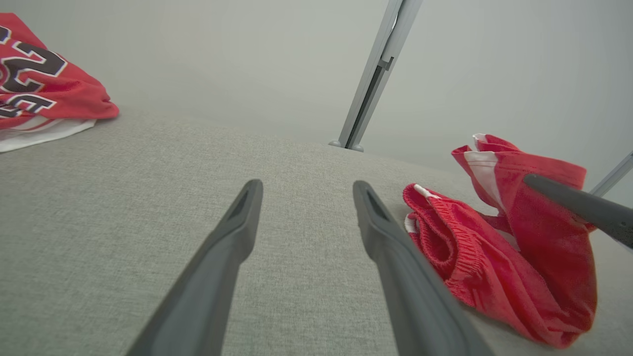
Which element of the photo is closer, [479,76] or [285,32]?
[285,32]

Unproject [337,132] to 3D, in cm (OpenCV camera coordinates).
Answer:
(6.2, -11.6, 72.2)

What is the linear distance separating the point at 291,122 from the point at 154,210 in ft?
1.709

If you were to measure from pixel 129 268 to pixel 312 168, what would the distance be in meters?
0.221

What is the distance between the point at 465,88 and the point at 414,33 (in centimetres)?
22.2

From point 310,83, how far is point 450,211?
19.96 inches

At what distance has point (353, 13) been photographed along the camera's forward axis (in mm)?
550

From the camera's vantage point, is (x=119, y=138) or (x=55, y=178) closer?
(x=55, y=178)

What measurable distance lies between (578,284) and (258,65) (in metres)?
0.658

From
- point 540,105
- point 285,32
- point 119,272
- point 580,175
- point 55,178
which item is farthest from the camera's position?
point 540,105

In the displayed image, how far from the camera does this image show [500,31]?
585 mm

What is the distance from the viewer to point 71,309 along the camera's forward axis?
0.453ft

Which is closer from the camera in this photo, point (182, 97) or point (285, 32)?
point (285, 32)

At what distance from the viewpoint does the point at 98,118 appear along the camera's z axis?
314 millimetres

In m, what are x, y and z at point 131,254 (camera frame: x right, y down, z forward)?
(-0.137, 0.062, 0.174)

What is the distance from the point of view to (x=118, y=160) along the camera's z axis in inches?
9.88

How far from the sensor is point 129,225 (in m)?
0.192

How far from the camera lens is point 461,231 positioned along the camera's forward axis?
20.6 cm

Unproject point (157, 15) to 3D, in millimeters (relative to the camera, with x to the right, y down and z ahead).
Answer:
(-358, -353, 526)

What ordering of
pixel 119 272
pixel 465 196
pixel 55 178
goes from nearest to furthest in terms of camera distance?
pixel 119 272 → pixel 55 178 → pixel 465 196

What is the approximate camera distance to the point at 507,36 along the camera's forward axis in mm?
592

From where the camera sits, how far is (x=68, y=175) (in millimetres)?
218

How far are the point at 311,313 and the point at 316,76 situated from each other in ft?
1.878
